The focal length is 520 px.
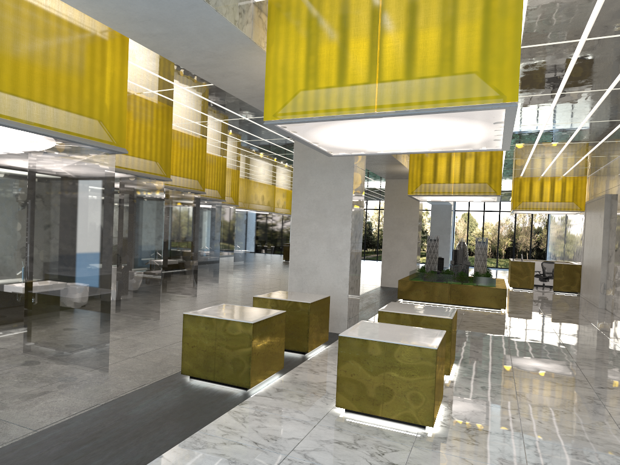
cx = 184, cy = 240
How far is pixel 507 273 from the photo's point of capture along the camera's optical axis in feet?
128

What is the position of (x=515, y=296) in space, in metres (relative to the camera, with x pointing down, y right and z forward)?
(2.58, 15.26, 23.82)

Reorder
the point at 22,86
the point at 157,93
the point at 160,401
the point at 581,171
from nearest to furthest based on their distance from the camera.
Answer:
the point at 22,86 < the point at 160,401 < the point at 157,93 < the point at 581,171

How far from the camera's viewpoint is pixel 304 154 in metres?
13.9

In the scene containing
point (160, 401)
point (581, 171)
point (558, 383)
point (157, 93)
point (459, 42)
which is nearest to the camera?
point (459, 42)

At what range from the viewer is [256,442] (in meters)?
6.35

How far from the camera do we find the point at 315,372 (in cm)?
966

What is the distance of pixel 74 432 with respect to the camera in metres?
6.45

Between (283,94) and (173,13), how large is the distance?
1.86 m

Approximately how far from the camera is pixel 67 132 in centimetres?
780

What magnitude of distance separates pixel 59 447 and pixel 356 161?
1055 cm

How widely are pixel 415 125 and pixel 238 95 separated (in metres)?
4.33

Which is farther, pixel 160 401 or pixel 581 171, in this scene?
pixel 581 171

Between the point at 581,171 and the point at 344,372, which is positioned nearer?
the point at 344,372

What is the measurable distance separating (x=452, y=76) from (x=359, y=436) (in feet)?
15.1

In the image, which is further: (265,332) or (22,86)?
(265,332)

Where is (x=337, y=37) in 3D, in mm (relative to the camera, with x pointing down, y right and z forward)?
(-2683, 2038, 6845)

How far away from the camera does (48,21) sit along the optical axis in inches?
290

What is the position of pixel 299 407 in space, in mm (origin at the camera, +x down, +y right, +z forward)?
(2485, 1703, 7697)

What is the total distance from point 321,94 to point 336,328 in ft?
26.5

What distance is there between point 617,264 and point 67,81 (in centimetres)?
2100

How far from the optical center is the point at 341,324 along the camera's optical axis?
1340 centimetres

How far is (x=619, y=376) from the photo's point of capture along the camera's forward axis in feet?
33.5
